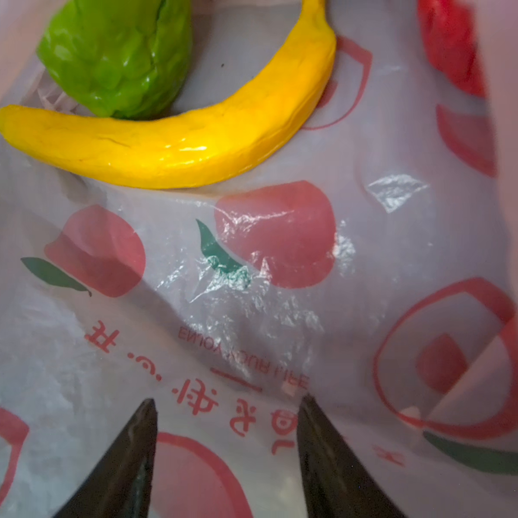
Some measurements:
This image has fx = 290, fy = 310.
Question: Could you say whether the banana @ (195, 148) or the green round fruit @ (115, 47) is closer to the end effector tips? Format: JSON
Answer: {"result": "banana"}

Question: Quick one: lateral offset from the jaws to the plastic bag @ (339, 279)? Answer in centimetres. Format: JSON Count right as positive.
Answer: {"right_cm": 5.3}

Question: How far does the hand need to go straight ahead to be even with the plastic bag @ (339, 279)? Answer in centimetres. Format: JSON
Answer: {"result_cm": 4.8}

